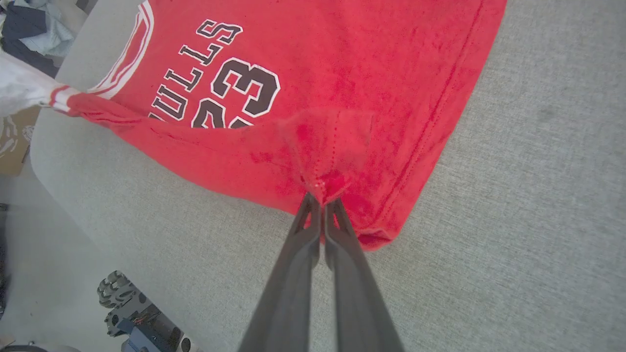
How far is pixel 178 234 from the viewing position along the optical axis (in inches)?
9.23

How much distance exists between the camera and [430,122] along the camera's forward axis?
16.4 centimetres

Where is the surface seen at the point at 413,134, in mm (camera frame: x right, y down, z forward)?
(69, -28, 167)

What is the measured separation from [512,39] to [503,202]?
0.385ft

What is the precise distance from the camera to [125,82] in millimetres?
311

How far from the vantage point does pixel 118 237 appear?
0.273 meters

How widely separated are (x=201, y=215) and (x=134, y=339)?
52.8 centimetres

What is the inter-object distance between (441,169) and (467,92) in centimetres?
5.6

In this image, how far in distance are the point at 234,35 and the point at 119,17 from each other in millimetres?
282

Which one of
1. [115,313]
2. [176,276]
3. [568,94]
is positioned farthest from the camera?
[115,313]

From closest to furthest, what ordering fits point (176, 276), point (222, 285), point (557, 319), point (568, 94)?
point (557, 319)
point (568, 94)
point (222, 285)
point (176, 276)

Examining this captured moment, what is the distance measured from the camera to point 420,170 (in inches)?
6.32

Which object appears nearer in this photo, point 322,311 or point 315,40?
point 322,311

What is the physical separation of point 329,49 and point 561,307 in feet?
0.762

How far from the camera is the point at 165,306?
234mm

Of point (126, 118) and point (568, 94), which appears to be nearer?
point (568, 94)

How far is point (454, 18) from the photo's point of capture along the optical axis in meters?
0.177

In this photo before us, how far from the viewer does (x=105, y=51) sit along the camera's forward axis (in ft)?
1.178

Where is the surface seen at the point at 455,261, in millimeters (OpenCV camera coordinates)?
(86, 53, 145)

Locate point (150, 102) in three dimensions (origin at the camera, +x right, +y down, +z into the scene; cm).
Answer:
(-19.1, -8.4, 27.9)

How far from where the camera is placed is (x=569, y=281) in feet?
0.407

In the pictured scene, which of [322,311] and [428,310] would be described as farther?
[322,311]

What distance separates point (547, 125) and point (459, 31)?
9.0cm
